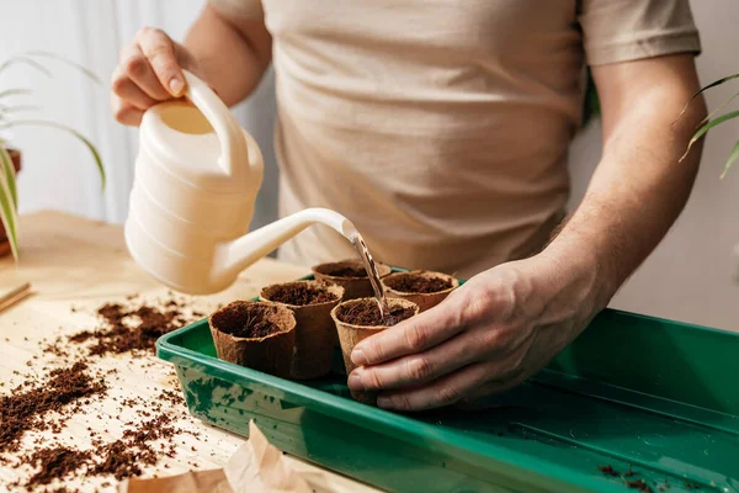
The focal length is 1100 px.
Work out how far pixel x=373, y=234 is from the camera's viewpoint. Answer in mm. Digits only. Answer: 1398
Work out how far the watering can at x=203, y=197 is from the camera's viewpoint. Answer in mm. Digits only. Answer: 1038
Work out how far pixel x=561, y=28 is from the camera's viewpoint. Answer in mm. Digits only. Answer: 1240
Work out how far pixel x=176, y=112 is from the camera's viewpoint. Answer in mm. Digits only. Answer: 1117
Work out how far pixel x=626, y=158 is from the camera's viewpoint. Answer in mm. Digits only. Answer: 1124
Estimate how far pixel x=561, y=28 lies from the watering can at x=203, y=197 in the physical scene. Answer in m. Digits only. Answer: 0.467
